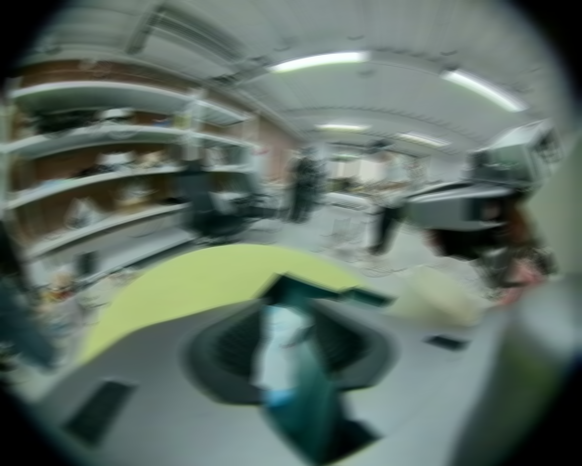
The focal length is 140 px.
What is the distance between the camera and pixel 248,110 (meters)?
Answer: Approximately 2.51 meters.
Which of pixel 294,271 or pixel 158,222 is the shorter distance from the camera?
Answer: It's pixel 294,271.
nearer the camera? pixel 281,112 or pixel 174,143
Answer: Pixel 174,143 is closer.
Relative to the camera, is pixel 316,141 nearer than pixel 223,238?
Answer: No.
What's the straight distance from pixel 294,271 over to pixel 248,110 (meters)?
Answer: About 3.72 meters apart.
